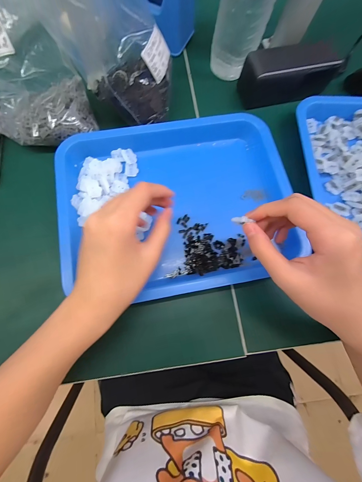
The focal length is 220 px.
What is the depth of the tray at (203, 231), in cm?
27.9
